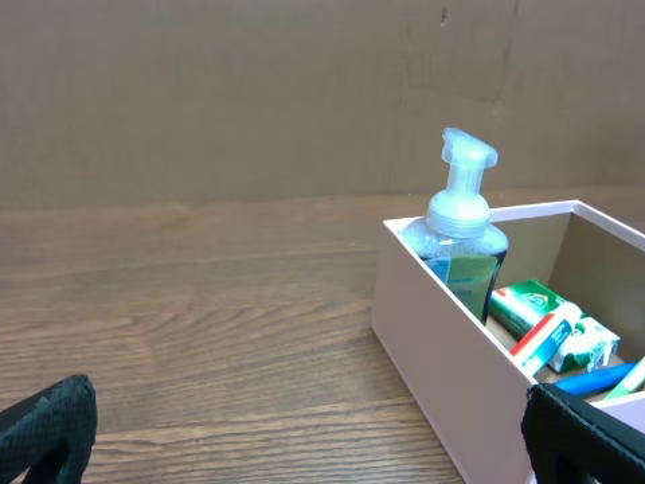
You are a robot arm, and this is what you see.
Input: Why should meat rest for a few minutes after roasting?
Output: Resting helps the meat hold on to its juices when it is sliced.
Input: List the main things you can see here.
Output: Open box, pump bottle, green and white package, tube, wooden surface, gripper fingers
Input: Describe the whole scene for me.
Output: An open, pale box stands on the right side of a brown wood-grain surface, with a plain brown panel behind it. Inside are a clear pump bottle, a green and white package, and a few slim items in white, red, blue and green. Two dark gripper fingers reach in from the lower corners, and the left part of the surface is empty.
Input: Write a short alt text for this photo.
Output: An open box holding a pump bottle and other small items sits on a wooden surface between two dark gripper fingers.
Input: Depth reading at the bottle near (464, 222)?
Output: 11.8 inches
